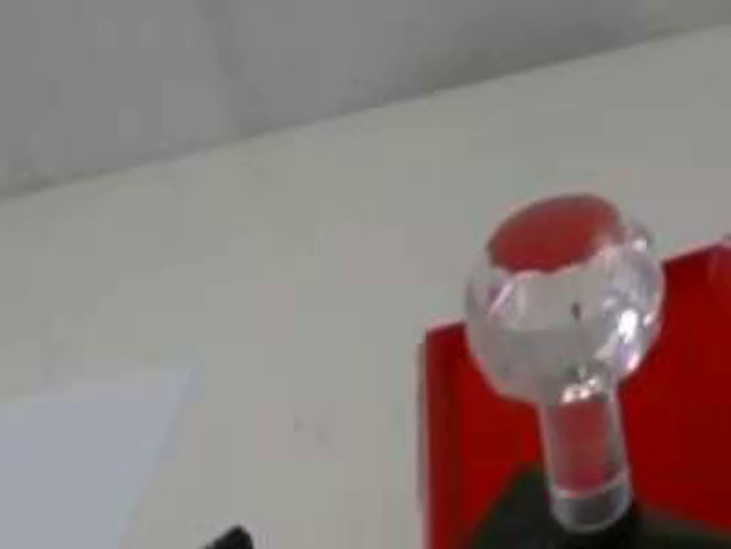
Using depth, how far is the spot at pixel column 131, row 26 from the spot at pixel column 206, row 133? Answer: 0.048 m
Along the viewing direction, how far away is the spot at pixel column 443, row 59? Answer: 0.432 m
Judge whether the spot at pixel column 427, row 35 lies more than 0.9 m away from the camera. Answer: no
